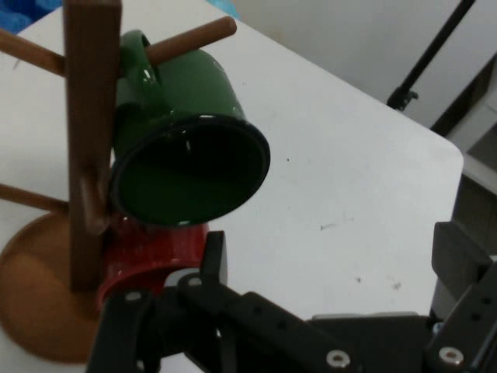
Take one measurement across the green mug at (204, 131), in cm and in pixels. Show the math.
Physical size ≈ 8.2 cm
Endpoints: (115, 125), (263, 136)
Size in pixels = √((263 - 115)² + (136 - 125)²) = 148 px
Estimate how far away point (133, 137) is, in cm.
24.1
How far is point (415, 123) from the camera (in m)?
0.74
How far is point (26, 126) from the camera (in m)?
0.53
